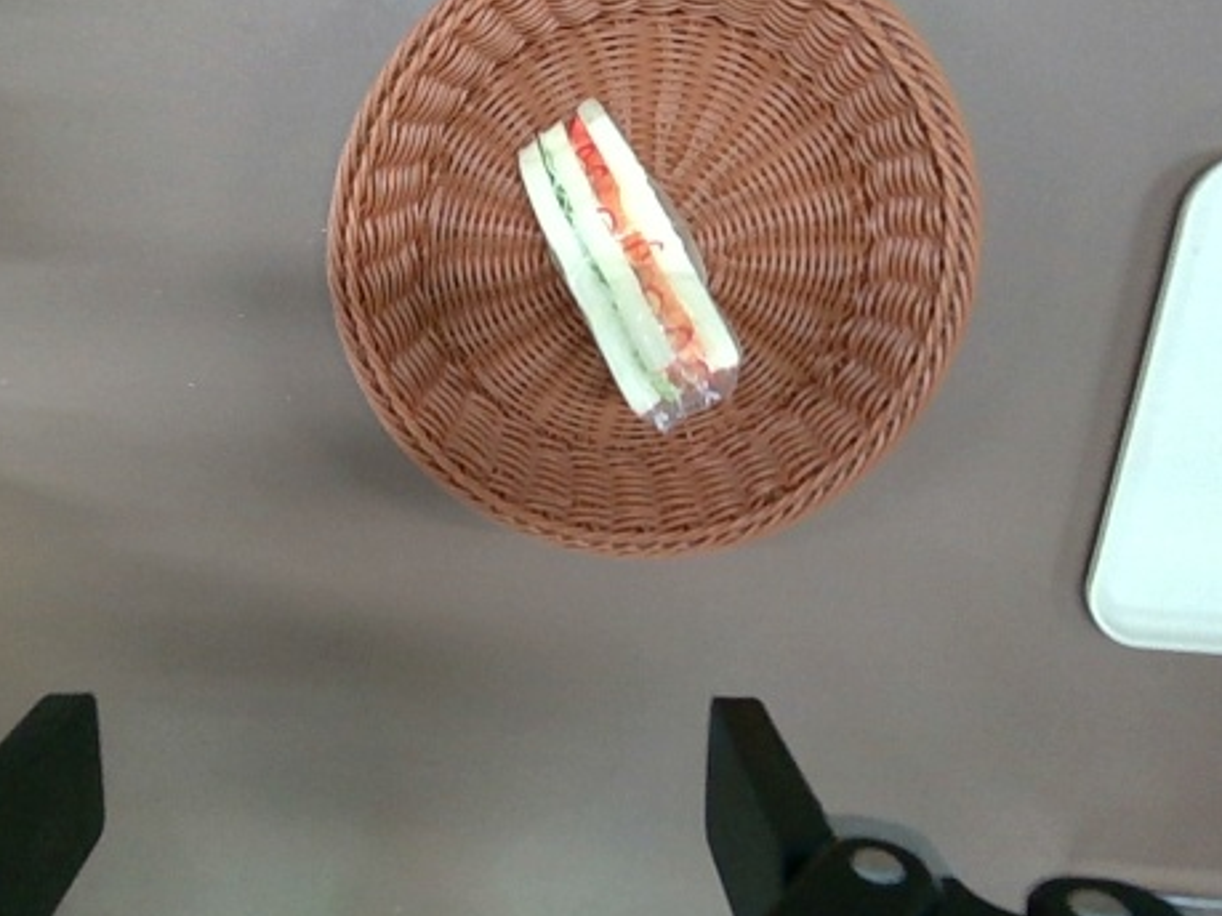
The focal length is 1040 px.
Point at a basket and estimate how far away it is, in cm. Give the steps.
Position in the image: (429, 395)
Edges: (392, 59), (917, 409)
Size in pixels = √((917 − 392)² + (409 − 59)²) = 631 px
Actual size ≈ 28.7 cm
Distance from the camera = focal length × actual size / size in pixels = 1040 × 28.7 / 631 = 47.3 cm
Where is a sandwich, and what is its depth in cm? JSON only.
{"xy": [629, 267], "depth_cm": 43.1}
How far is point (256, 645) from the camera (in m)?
0.59
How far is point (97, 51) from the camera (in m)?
0.51
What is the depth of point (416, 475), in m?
0.56
